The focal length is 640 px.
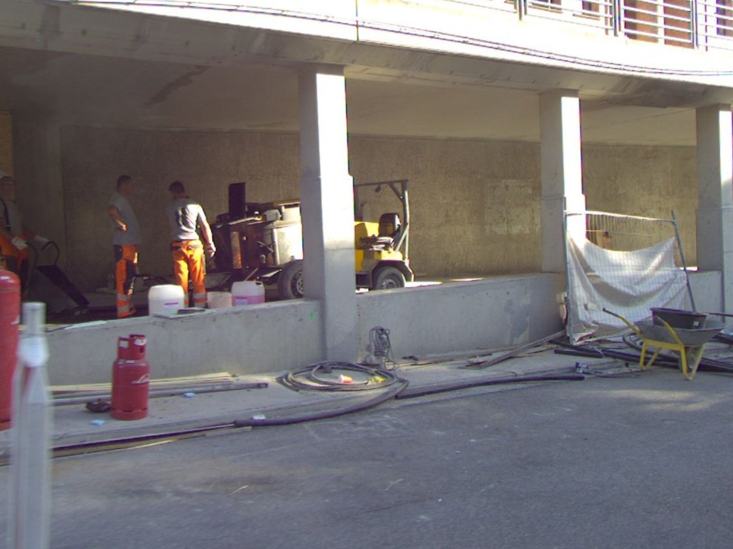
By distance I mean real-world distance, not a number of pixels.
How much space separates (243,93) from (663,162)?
14778 mm

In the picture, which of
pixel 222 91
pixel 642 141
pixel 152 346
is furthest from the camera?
pixel 642 141

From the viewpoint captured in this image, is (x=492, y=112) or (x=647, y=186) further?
(x=647, y=186)

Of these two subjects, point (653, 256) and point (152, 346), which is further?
point (653, 256)

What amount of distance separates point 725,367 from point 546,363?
83.1 inches

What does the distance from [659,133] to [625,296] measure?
31.1 ft

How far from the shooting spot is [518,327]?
29.9ft

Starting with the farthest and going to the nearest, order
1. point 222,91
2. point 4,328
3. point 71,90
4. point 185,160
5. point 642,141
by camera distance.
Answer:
point 642,141, point 185,160, point 222,91, point 71,90, point 4,328

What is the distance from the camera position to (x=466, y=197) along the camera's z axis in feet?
49.7

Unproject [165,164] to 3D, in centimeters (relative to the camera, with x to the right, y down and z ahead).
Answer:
(-350, -185, 1069)

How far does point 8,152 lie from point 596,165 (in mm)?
14619

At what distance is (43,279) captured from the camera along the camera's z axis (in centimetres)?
792

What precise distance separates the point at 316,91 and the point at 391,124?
606 cm

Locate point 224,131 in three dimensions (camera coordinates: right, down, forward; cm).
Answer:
(-262, -252, 1140)

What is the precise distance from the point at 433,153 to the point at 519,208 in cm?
301

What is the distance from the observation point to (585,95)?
34.5ft

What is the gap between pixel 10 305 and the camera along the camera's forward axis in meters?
4.42

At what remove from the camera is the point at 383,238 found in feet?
32.8

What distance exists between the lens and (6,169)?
8.50m

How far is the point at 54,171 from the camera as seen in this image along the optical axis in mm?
9589

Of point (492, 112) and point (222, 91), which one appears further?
point (492, 112)

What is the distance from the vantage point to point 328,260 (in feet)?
23.4

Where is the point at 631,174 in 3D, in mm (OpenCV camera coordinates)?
(7265, -2704, 18851)
